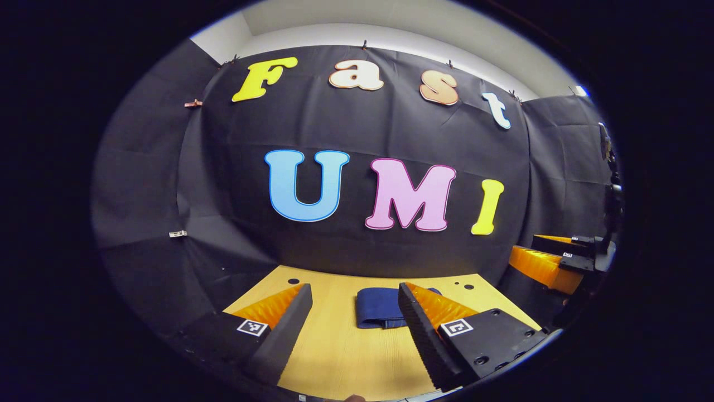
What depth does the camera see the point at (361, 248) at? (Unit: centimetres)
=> roughly 74.5 centimetres
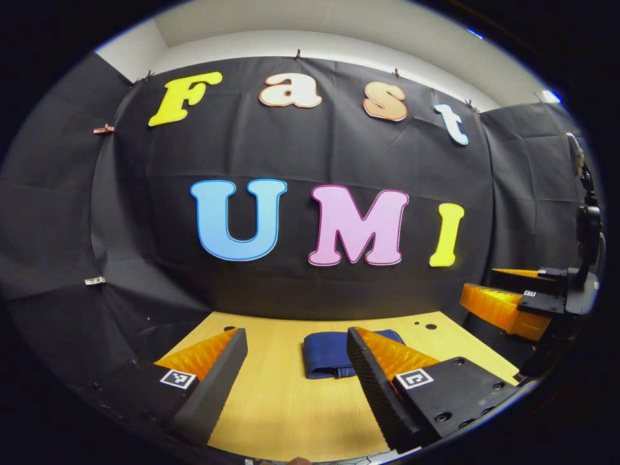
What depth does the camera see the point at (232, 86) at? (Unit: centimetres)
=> roughly 58.2 centimetres
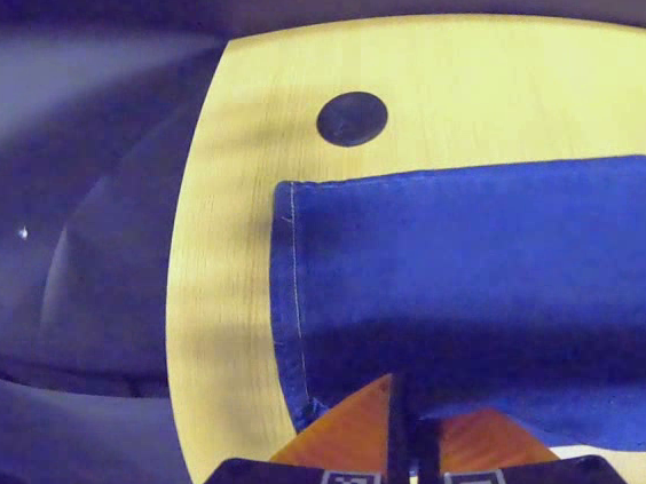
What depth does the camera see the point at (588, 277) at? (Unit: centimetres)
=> roughly 16.2 centimetres
